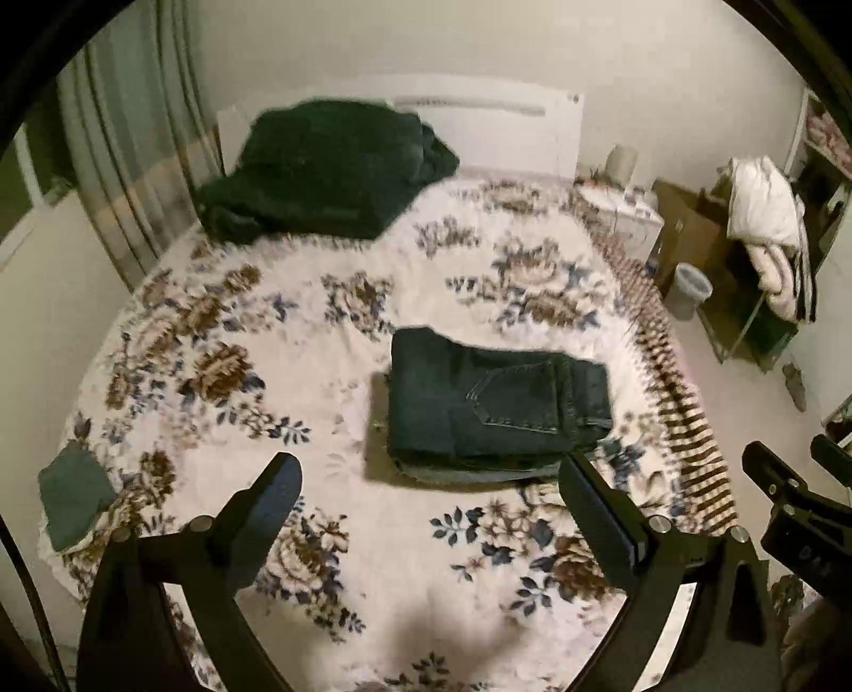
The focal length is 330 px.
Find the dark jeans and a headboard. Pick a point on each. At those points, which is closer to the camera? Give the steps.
Dark jeans: pixel (472, 414), depth ≈ 51.4 cm
Headboard: pixel (501, 125), depth ≈ 142.2 cm
Compare the depths: 51.4 < 142.2
Closer: dark jeans
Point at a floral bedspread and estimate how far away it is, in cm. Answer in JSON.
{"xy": [240, 356], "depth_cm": 75.8}
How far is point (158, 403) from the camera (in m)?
0.653
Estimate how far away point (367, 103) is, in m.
1.231
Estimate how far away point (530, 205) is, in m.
1.316
